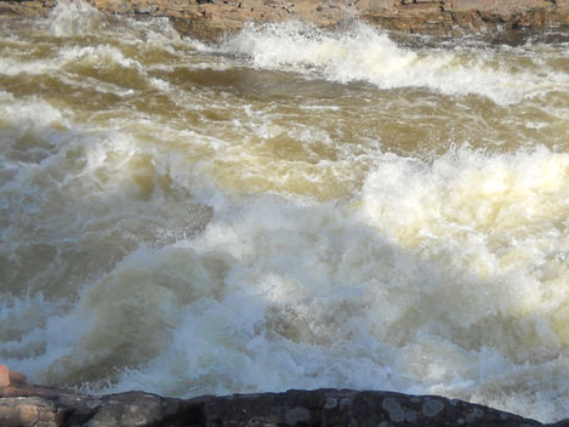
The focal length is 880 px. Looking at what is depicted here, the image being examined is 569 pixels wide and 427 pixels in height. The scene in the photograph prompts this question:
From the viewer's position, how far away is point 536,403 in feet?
19.0

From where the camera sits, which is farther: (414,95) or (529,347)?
(414,95)

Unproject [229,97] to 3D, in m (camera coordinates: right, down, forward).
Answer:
(-0.63, -1.35, 10.45)

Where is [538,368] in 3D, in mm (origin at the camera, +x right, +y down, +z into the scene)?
(1784, 1087, 6054)

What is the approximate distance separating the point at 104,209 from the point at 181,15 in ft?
19.2

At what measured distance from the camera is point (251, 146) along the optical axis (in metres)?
8.96

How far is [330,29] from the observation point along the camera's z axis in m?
12.7

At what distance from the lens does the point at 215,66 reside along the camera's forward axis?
11.5 m

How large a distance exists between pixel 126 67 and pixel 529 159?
17.8 feet

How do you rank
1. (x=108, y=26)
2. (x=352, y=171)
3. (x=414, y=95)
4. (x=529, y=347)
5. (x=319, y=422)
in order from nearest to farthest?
1. (x=319, y=422)
2. (x=529, y=347)
3. (x=352, y=171)
4. (x=414, y=95)
5. (x=108, y=26)

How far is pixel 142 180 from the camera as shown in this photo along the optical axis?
27.5 feet

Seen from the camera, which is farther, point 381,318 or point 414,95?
point 414,95

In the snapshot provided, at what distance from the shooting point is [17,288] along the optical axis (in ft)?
22.9

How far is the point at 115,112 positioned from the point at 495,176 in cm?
430

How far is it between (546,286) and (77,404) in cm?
405

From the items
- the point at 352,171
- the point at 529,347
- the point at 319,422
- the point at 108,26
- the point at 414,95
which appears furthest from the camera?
the point at 108,26

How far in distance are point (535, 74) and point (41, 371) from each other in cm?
719

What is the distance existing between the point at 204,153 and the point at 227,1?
488 centimetres

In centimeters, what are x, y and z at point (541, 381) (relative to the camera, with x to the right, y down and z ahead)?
(178, 116, 594)

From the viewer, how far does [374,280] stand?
6.82 metres

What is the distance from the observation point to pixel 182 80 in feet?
36.2

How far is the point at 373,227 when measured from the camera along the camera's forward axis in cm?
745

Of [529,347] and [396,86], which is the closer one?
[529,347]
